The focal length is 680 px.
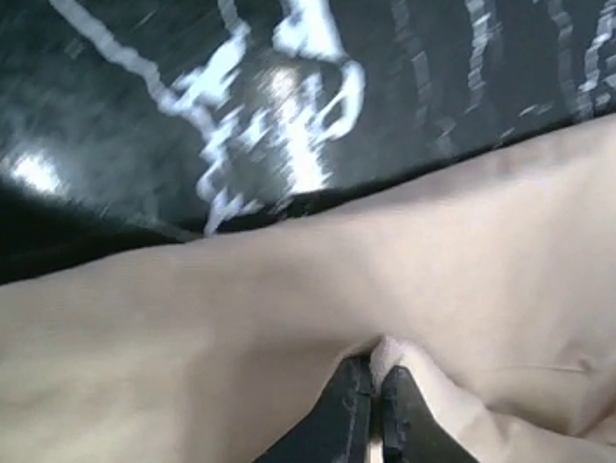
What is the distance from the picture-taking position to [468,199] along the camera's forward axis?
0.732 ft

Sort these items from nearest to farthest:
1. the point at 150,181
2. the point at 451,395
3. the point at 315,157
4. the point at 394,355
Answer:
the point at 150,181, the point at 315,157, the point at 394,355, the point at 451,395

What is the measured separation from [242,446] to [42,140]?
96 mm

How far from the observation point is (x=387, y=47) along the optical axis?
0.199m

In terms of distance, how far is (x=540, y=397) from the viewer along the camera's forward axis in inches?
10.75

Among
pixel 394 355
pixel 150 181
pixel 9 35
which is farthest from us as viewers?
pixel 394 355

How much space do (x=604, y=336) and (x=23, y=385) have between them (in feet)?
0.789

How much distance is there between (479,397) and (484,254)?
58 millimetres

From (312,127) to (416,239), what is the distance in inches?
2.01

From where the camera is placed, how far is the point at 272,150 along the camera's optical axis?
18.6 cm

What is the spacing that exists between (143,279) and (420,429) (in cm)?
9.1

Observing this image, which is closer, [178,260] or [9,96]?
[9,96]

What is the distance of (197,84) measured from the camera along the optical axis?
0.171 m

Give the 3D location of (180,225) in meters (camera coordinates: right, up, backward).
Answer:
(-0.032, 0.001, -0.176)

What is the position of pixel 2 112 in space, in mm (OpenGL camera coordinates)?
(-62, 24, -150)

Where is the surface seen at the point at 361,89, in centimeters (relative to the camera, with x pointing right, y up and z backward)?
(1.6, 4.0, -19.7)

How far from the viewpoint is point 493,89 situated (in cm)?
22.6

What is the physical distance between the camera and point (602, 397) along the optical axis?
303mm

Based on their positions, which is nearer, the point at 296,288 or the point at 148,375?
the point at 148,375

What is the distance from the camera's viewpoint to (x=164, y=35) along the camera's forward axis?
16.4 centimetres

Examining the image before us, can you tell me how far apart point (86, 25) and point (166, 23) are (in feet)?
0.058

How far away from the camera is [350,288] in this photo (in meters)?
0.204
